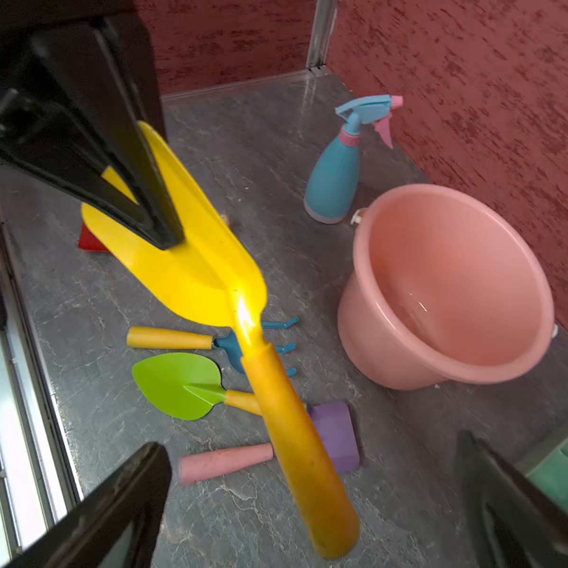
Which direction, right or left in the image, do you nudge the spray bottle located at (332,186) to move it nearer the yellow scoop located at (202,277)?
left
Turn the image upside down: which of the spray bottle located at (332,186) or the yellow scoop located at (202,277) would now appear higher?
the yellow scoop
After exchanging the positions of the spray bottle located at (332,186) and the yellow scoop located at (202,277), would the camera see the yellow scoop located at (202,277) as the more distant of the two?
yes
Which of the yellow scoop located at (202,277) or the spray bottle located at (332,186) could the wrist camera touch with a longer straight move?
the spray bottle
